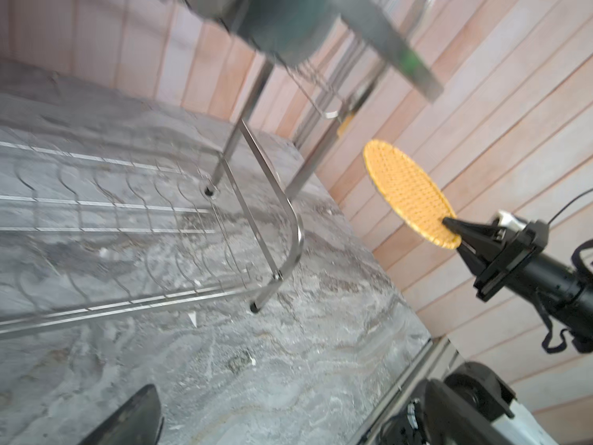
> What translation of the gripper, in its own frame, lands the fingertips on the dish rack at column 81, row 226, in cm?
Left: 25.5 centimeters, down: 4.1 centimeters, forward: 24.6 centimeters
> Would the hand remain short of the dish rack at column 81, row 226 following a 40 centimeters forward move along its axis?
No
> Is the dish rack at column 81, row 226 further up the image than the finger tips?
Yes
